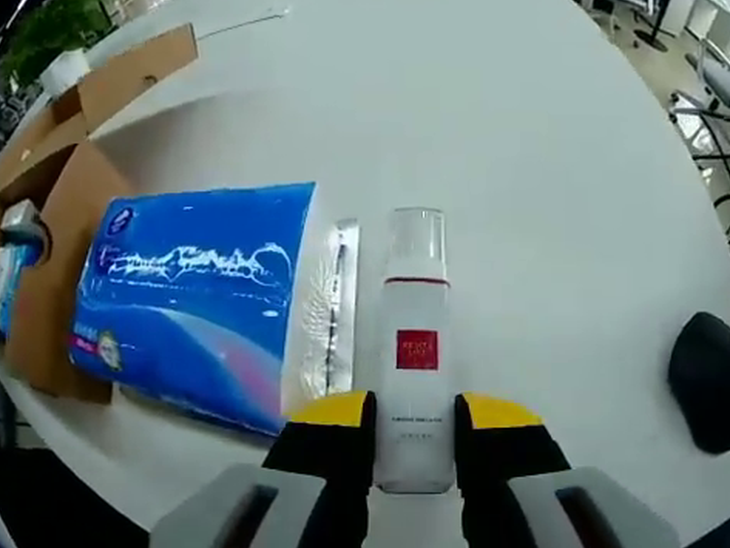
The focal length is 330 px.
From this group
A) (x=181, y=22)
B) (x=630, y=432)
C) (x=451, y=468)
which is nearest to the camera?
(x=451, y=468)

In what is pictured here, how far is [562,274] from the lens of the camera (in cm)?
15.4

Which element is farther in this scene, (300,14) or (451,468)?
(300,14)

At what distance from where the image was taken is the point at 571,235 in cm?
16.1

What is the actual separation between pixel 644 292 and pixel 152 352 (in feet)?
0.812

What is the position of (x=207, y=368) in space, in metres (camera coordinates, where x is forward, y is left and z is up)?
(0.100, 0.055, -0.033)

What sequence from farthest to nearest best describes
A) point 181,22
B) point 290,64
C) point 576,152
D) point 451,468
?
point 181,22 > point 290,64 > point 576,152 > point 451,468

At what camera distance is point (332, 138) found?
21.7 cm

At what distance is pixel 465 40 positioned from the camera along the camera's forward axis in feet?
0.835

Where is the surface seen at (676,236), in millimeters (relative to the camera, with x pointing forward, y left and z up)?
(146, -212, 21)

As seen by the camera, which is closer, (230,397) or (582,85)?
(230,397)

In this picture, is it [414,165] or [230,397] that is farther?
[414,165]

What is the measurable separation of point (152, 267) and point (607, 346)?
0.220 m

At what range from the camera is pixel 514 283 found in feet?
0.514

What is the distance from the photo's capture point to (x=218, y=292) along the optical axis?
0.109 metres

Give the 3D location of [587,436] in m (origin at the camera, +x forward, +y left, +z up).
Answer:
(0.120, -0.106, -0.084)

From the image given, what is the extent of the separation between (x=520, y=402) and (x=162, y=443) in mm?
204

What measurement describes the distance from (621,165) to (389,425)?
0.231 metres

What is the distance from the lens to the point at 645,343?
0.129 metres

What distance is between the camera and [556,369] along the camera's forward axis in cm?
13.6

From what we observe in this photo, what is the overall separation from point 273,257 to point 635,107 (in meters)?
0.328

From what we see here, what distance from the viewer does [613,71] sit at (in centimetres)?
21.9

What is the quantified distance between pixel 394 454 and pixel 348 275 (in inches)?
3.82
